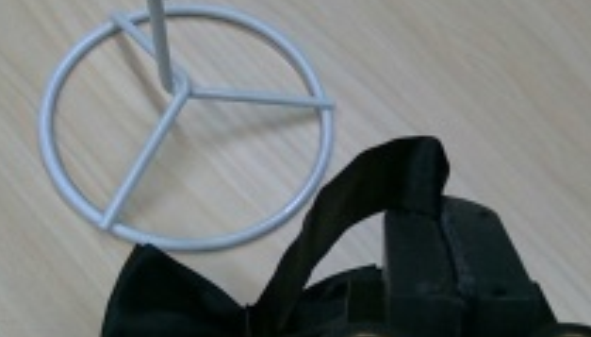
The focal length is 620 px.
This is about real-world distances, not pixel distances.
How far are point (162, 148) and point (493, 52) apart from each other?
0.196 m

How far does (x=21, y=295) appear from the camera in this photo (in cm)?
26.9

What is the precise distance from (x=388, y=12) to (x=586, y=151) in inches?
5.49

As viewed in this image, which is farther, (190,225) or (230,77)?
(230,77)

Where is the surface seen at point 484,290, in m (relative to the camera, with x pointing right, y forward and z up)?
(0.025, 0.077, -0.016)

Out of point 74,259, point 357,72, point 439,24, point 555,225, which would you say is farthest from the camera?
point 439,24

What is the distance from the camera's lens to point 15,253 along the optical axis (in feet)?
0.909

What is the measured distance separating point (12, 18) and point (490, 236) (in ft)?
0.994

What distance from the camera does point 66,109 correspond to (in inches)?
12.21

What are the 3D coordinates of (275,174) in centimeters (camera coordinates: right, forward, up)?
(-0.8, 30.6, -0.3)

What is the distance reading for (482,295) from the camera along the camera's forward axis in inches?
2.96

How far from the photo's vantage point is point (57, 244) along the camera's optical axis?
280 millimetres

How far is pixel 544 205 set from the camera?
31.4 cm

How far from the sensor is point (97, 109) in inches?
12.29

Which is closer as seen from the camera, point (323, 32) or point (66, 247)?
point (66, 247)

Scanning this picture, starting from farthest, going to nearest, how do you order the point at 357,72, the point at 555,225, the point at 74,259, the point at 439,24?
the point at 439,24, the point at 357,72, the point at 555,225, the point at 74,259

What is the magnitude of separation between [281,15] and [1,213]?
6.75 inches

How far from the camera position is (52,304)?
0.268 metres

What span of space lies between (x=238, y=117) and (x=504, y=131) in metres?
0.144

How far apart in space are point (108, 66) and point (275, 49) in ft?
0.275

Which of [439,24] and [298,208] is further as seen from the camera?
[439,24]

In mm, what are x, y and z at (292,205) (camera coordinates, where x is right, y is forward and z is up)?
(0, 295, -18)

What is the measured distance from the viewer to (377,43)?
0.349m
